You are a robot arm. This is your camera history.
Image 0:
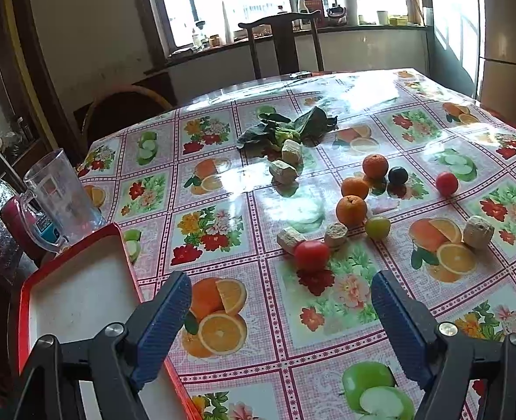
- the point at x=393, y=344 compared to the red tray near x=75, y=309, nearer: the point at x=393, y=344
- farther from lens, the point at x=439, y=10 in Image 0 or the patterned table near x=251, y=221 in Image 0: the point at x=439, y=10 in Image 0
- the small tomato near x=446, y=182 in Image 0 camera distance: 27.7 cm
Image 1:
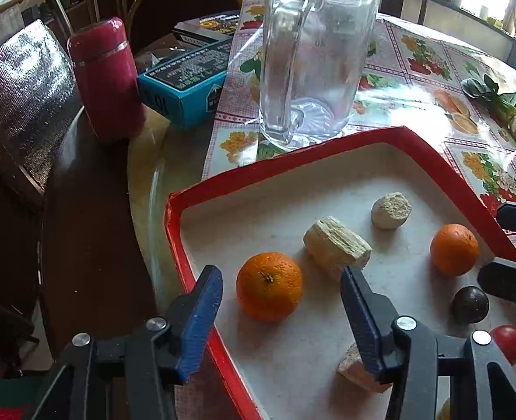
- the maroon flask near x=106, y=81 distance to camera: 21.8 cm
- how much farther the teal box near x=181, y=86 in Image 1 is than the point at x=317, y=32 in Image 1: 8.5 cm
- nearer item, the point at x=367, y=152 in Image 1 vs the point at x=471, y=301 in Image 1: the point at x=471, y=301 in Image 1
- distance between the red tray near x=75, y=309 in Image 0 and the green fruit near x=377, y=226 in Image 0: 38.4 cm
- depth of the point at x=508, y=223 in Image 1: 11.5 cm
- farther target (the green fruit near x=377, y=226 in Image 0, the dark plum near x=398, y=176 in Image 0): the dark plum
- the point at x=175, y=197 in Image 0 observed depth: 41.7 cm
